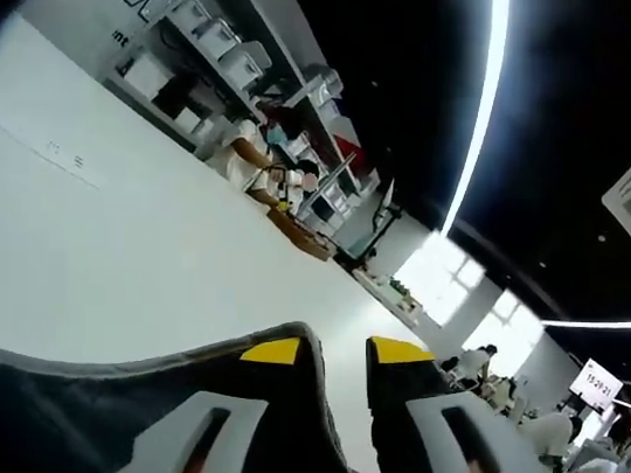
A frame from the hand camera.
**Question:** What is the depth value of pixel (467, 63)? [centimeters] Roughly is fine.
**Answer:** It's about 148 centimeters away.

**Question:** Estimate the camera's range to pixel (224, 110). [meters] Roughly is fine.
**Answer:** Estimated at 2.39 meters.

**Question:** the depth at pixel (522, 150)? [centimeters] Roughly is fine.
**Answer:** Looks like 179 centimeters.

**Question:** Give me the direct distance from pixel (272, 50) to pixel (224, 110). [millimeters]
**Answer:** Just about 908 millimeters.

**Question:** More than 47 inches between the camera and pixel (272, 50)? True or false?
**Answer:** true

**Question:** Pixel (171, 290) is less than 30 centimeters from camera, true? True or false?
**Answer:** true

